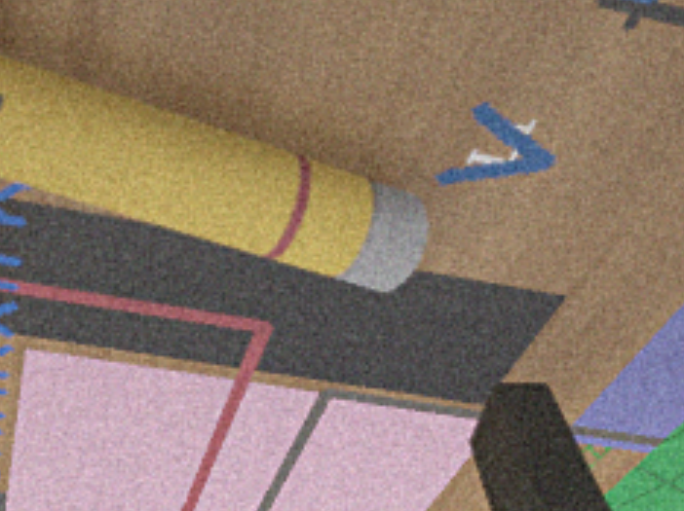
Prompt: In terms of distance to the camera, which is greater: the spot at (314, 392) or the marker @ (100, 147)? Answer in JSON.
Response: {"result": "spot at (314, 392)"}

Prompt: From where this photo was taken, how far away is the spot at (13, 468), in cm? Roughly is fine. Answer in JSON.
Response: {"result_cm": 16}

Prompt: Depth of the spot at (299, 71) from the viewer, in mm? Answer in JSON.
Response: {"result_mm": 103}

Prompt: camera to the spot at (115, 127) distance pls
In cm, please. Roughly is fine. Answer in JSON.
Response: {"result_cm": 9}

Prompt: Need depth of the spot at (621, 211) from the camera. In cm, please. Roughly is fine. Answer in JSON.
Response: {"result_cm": 13}

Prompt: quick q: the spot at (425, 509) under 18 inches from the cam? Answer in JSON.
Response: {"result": true}

